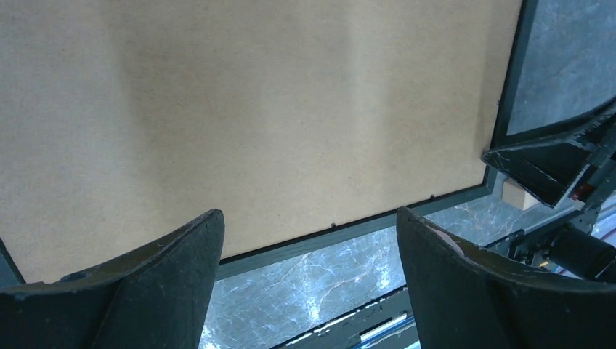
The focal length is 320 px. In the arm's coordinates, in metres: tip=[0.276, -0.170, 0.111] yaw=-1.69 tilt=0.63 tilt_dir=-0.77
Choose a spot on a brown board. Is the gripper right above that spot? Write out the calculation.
Brown board: pixel (293, 113)
Spot straight below the gripper: (256, 154)
Error right in the image ≈ 0.030 m
Error up in the image ≈ 0.028 m
Image right, in the arm's axes = (cos(yaw), sin(yaw)) = (cos(-1.69), sin(-1.69)) = (-0.119, -0.993)
Image up, in the arm's axes = (-sin(yaw), cos(yaw)) = (0.993, -0.119)
Move = error right × image right + error up × image up = 0.030 × (-0.119, -0.993) + 0.028 × (0.993, -0.119) = (0.024, -0.033) m
New position = tip + move = (0.276, -0.170) + (0.024, -0.033) = (0.300, -0.203) m
Length of the move = √(0.024² + (-0.033)²) = 0.041 m
Lined up (within 0.02 m)? 0.041 ≥ 0.02, so no
